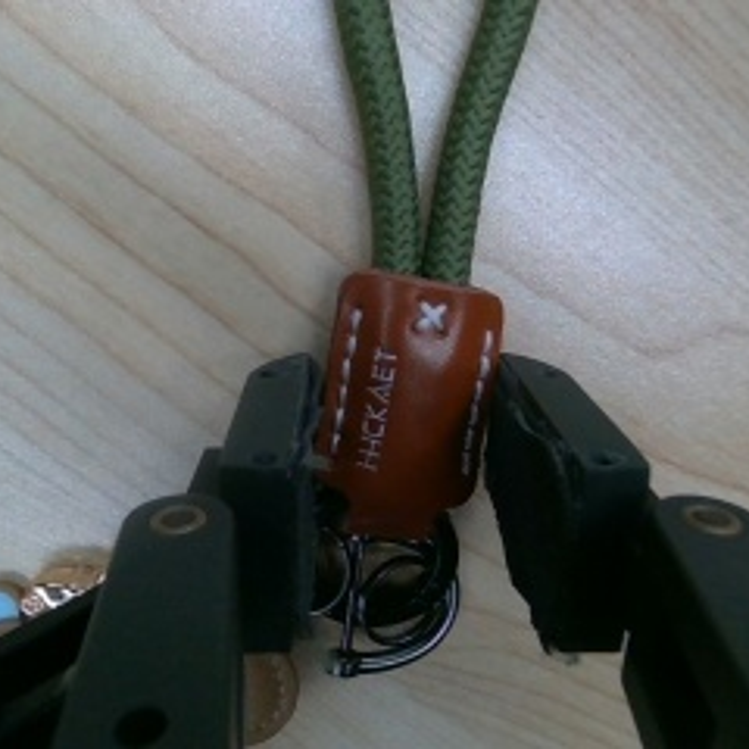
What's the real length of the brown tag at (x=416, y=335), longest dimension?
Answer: Probably 32 mm.
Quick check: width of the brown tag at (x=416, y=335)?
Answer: The brown tag at (x=416, y=335): about 20 mm.
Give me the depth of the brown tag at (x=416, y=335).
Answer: It's roughly 80 mm from the lens.
